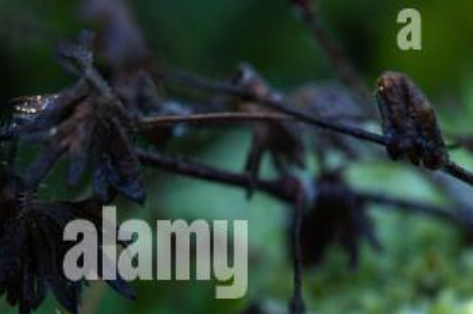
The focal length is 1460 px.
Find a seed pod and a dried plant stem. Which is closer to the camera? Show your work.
Seed pod: pixel (408, 122), depth ≈ 16.5 cm
Dried plant stem: pixel (284, 186), depth ≈ 20.0 cm
Depths: 16.5 < 20.0
Closer: seed pod
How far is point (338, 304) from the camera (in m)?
0.229
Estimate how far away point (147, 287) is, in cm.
23.3
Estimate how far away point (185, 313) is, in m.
0.225
